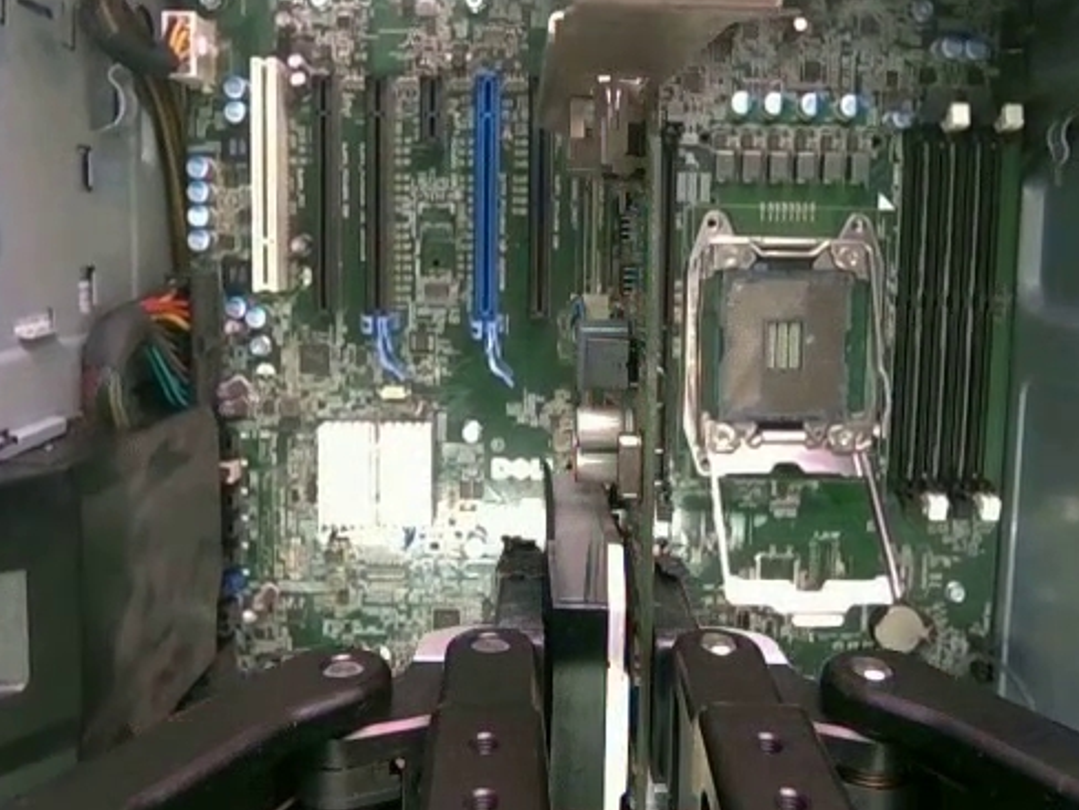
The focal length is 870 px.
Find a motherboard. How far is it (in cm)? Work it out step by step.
Pixel: (394, 452)
Endpoints: (227, 311), (1007, 304)
Apparent span = √((1007 − 227)² + (311 − 304)²) = 780 px
Real span ≈ 30.1 cm
Distance from the camera = focal length × real span / apparent span = 870 × 30.1 / 780 = 33.6 cm
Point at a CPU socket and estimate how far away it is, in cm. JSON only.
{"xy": [781, 348], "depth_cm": 33.9}
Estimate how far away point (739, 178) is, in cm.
33.4
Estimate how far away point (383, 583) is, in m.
0.35
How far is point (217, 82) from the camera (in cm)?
32.9
